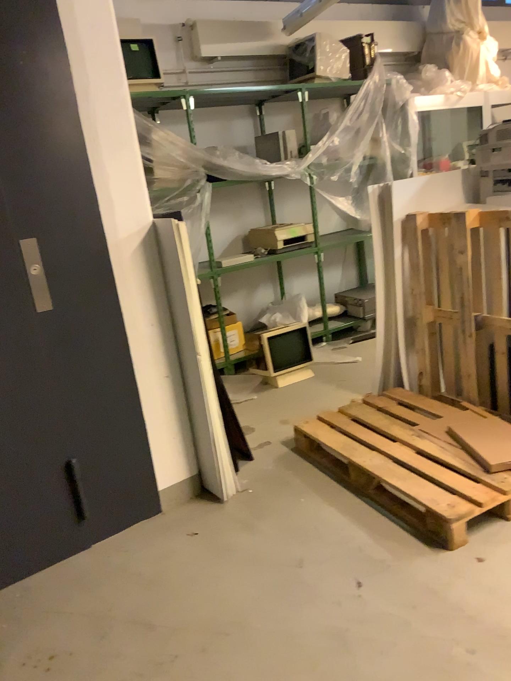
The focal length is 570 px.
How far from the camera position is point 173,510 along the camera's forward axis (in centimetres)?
279

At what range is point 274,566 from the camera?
7.56 feet

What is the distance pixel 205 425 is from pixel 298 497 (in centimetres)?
58

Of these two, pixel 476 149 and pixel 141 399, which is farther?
pixel 476 149

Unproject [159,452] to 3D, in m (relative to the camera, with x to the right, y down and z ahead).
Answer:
(-0.46, 0.59, 2.78)

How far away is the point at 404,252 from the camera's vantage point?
11.1ft

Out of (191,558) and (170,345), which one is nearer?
(191,558)

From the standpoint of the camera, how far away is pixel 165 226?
2.54 meters

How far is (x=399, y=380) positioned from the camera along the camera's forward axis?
3623 mm

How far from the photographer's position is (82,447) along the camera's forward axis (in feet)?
8.33

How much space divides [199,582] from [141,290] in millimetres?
1276

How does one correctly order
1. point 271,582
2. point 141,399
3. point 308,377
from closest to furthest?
point 271,582 < point 141,399 < point 308,377

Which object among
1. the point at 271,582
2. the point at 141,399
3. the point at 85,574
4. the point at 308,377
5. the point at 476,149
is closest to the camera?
the point at 271,582

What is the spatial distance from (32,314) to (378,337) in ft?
6.97

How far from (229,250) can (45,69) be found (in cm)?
264

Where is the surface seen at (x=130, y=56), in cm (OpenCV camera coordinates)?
(-88, -196, 400)

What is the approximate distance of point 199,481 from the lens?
294 centimetres

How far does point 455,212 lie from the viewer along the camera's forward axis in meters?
3.33

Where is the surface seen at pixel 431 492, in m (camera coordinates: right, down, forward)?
(0.75, 0.68, 2.41)

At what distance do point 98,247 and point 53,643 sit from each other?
156 cm

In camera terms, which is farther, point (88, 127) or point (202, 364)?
point (202, 364)

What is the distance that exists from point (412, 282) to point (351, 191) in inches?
71.3

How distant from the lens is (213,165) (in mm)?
4156
